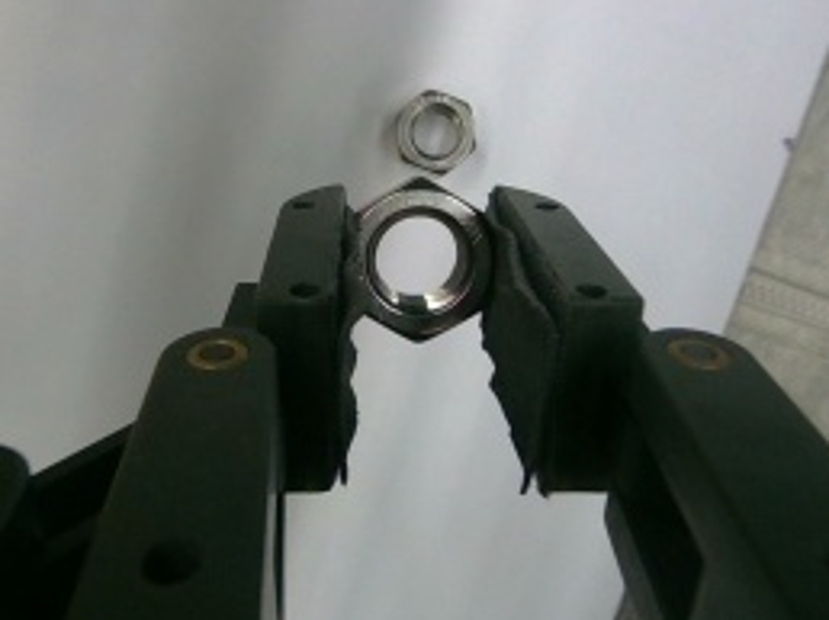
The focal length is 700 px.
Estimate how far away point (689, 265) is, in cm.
20.1
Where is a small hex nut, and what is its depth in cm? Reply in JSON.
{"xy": [441, 104], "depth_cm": 19.0}
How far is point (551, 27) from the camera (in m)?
0.197
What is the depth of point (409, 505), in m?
0.210
